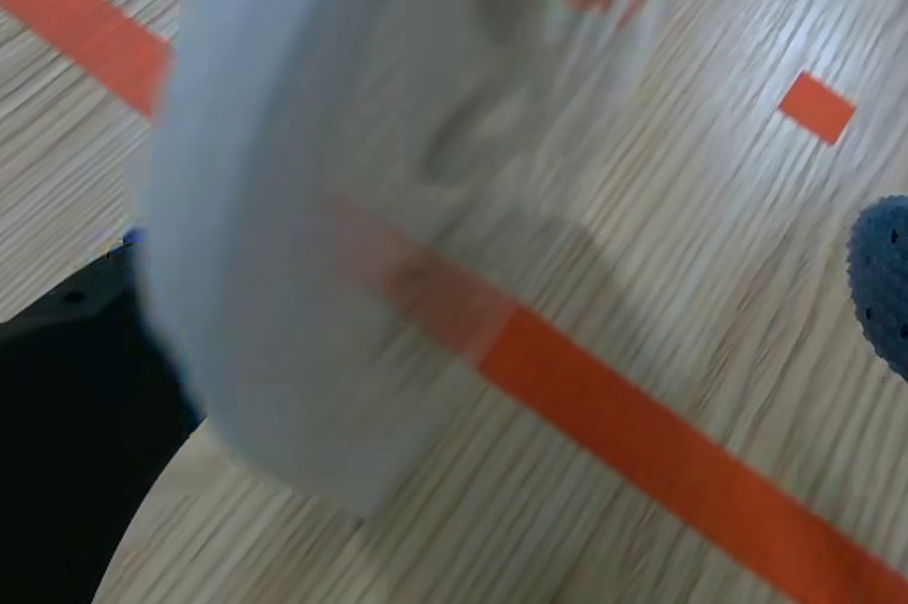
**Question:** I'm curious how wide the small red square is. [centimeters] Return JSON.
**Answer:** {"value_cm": 1.9}

